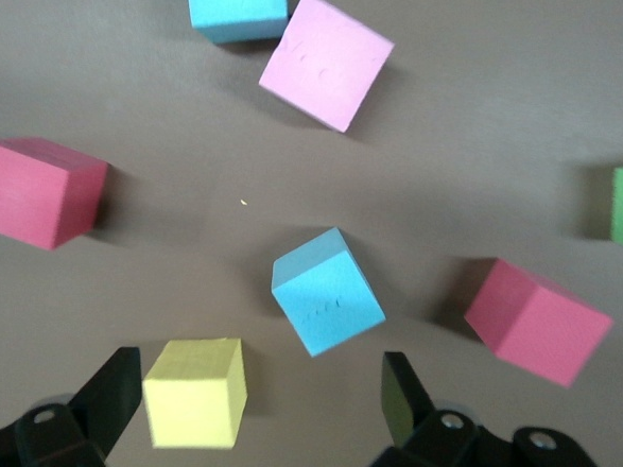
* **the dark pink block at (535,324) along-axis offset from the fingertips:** 4.8 in
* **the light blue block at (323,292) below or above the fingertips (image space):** above
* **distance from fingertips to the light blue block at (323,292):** 4.9 in
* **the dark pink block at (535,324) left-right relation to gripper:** right
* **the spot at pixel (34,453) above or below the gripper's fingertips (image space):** below
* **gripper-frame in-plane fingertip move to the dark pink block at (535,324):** 7.2 in right and 0.9 in down
